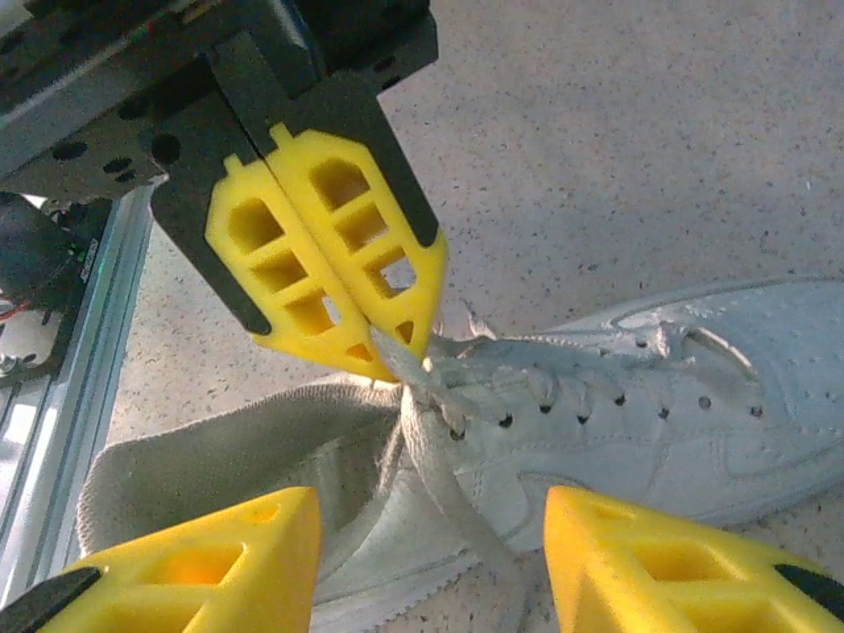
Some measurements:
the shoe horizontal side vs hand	right
